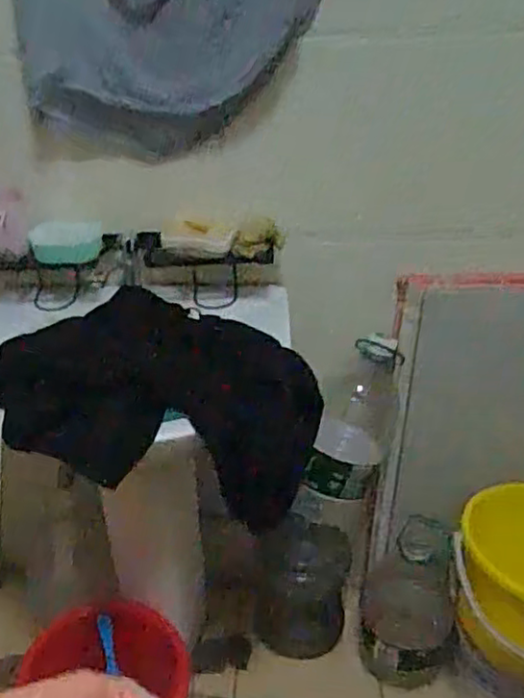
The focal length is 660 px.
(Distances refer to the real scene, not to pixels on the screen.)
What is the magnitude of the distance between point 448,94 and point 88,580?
3.448 ft

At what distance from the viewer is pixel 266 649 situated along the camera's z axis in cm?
145.6

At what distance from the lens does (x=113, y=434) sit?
1050 mm

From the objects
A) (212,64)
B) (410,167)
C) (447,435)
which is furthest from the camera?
(447,435)

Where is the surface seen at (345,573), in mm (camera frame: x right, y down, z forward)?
(165, 472, 1389)

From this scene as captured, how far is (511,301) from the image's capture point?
3.955 feet

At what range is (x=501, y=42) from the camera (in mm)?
885

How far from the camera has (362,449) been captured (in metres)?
1.23

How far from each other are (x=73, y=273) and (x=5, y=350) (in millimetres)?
208

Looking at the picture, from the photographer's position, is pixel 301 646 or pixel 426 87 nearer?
pixel 426 87

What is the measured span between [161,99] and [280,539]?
2.839ft

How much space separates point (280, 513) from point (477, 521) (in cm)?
35.9

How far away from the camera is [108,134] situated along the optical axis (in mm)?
1060

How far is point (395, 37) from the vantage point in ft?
2.99

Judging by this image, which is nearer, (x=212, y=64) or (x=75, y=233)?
(x=212, y=64)

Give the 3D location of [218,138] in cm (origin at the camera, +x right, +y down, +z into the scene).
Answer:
(-7.5, -31.6, 104.4)

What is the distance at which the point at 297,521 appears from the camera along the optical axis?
1.33 metres

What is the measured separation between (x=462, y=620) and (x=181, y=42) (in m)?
1.14

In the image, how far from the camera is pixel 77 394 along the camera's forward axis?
1013mm

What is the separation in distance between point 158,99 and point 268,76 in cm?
16.5

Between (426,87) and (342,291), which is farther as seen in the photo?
(342,291)

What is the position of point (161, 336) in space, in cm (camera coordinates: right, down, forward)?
(-16.3, -1.8, 102.9)

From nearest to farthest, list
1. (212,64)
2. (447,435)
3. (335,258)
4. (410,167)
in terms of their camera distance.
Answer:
(212,64), (410,167), (335,258), (447,435)
